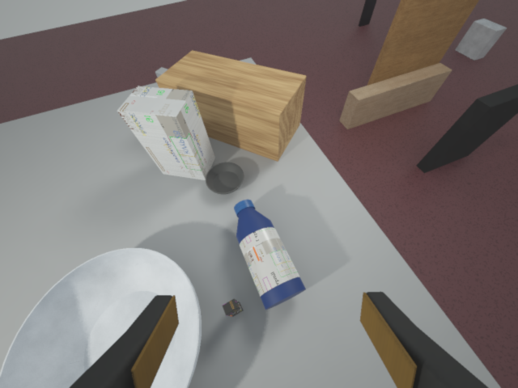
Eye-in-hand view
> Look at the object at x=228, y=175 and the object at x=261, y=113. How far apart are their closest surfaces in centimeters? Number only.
5.0
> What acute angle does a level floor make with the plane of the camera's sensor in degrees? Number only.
31
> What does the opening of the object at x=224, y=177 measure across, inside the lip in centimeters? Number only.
6.3
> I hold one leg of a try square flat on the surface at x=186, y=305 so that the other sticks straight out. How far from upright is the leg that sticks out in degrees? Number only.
35
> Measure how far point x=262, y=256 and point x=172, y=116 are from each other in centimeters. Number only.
20.6
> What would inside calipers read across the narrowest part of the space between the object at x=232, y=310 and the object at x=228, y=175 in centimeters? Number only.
16.0
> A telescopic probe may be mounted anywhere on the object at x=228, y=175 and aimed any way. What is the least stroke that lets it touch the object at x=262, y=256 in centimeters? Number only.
3.6
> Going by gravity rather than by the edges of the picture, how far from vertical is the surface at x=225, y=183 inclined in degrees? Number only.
90
